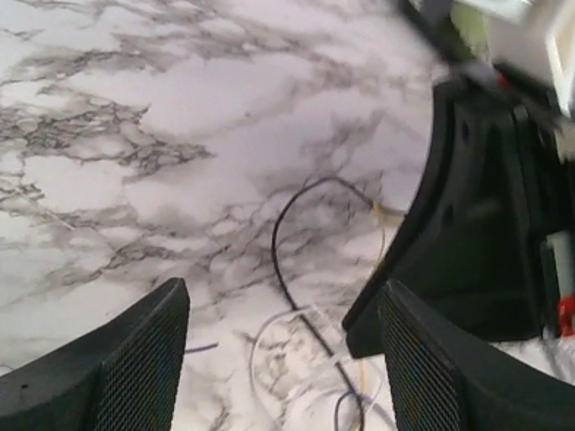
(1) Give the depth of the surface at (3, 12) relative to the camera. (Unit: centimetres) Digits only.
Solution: 38.8
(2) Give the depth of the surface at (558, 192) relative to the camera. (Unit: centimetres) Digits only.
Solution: 20.0
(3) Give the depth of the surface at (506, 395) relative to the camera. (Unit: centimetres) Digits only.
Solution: 7.4
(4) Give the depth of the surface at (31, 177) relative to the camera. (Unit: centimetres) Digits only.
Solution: 32.8
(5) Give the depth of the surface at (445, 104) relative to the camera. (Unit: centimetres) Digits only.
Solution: 22.1
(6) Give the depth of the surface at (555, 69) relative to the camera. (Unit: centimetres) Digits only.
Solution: 18.6
